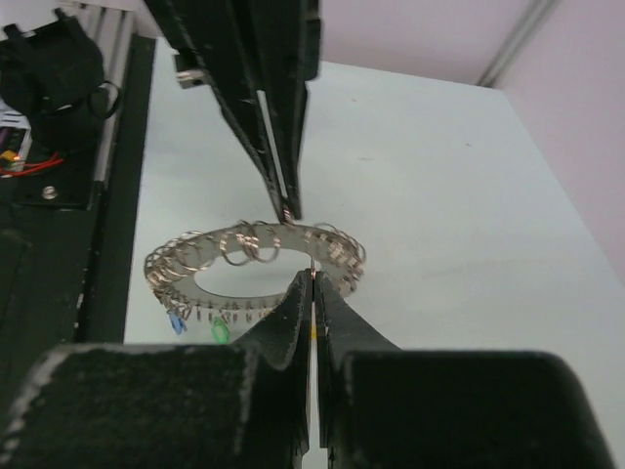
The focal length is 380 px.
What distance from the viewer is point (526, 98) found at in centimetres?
75.5

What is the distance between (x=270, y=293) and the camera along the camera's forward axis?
1.406 ft

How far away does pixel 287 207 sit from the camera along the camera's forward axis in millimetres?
208

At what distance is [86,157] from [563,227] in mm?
712

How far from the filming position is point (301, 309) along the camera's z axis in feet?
0.34

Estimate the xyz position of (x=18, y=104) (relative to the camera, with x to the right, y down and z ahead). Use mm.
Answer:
(-294, -130, 371)

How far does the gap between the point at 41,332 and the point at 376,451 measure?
41.3 centimetres

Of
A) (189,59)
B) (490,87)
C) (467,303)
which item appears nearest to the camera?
(189,59)

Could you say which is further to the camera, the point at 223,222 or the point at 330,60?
the point at 330,60

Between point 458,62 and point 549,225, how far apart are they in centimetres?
40.0

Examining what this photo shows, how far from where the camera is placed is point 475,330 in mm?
474

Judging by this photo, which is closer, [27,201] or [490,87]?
[27,201]

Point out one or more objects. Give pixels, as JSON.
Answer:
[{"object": "green key", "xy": [220, 333]}, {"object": "keyring", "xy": [332, 246]}]

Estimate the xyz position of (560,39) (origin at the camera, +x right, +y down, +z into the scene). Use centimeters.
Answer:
(44.1, -35.8, 68.5)

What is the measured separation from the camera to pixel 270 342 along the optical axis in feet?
0.27

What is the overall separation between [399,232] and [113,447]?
20.43 inches

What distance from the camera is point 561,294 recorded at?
21.46 inches

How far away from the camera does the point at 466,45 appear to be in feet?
2.53
